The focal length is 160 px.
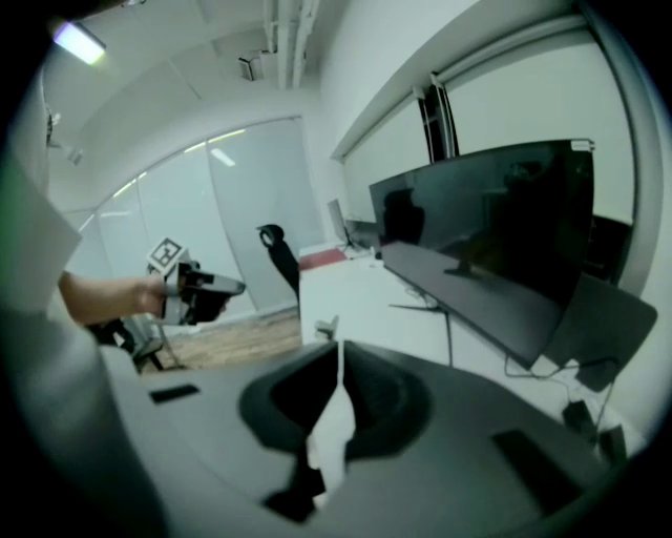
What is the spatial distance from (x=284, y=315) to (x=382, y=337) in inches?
71.09

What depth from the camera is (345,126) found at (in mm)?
1116

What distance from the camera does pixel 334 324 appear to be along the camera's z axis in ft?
1.865

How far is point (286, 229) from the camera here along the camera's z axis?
6.178ft

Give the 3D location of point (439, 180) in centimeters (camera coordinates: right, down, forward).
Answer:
(20.1, -17.5, 27.1)

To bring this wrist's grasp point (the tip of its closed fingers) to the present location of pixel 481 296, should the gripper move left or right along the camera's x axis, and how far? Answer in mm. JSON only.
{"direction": "right", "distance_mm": 292}

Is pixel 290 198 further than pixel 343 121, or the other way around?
pixel 290 198

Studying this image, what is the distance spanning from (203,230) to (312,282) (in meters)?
1.761

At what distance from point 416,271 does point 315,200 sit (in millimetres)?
1712

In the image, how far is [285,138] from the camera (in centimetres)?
155.3

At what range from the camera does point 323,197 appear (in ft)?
6.104

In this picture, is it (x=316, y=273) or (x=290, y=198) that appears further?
(x=290, y=198)

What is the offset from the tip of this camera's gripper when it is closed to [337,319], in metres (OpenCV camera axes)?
(-0.007, 0.156, 0.483)

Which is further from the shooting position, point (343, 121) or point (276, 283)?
point (276, 283)

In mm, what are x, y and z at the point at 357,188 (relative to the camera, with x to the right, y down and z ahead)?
(176, -834, 1611)

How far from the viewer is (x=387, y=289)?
720 mm

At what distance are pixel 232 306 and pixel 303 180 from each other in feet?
6.427

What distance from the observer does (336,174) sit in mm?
1812

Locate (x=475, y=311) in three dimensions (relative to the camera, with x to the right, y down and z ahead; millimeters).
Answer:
(294, 101, 280)

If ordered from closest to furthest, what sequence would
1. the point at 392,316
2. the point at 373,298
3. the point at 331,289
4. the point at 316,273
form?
the point at 392,316, the point at 373,298, the point at 331,289, the point at 316,273

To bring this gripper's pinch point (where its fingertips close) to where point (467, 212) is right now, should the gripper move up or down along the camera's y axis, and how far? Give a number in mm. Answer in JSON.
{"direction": "up", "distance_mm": 150}

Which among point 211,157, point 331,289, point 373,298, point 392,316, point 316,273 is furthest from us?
point 211,157

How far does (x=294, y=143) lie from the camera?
5.252ft

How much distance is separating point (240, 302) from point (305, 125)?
8.070 ft

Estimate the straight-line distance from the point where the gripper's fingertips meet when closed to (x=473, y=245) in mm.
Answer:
307

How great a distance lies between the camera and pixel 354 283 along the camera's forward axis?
844 millimetres

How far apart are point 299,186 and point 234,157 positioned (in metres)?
0.896
